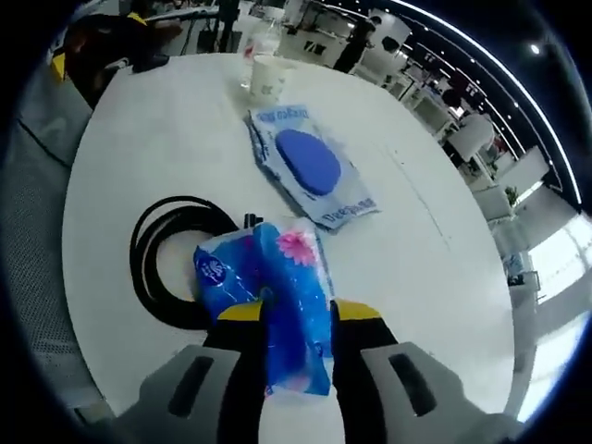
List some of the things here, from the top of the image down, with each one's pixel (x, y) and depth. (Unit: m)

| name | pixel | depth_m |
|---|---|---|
| white paper cup | [270, 75] | 0.237 |
| black coiled cable | [203, 215] | 0.161 |
| blue wet wipes pack | [226, 266] | 0.121 |
| blue wet wipes pack | [298, 312] | 0.114 |

